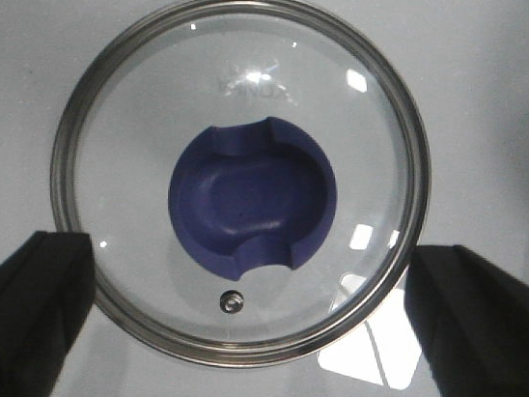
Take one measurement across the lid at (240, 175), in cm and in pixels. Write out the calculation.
Real span ≈ 17.8 cm
Endpoints: (156, 12), (327, 342)
Span in pixels = sqrt((327 - 156)^2 + (342 - 12)^2) = 372 px
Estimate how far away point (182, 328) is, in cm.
23.2
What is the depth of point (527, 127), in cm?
23.7
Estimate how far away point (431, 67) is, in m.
0.233
